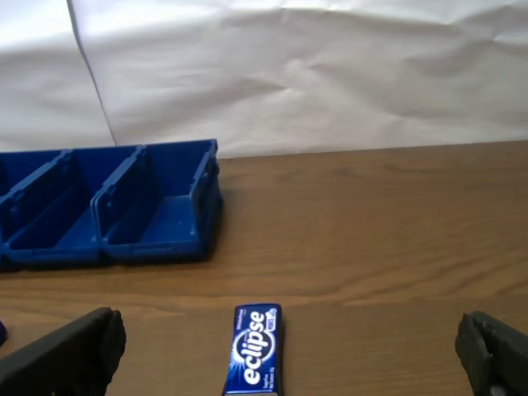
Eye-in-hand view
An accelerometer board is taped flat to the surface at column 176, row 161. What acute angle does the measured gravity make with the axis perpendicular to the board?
about 89°
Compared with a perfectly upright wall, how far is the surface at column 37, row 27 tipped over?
about 5°
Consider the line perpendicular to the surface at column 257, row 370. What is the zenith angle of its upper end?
about 5°
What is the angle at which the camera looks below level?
about 29°
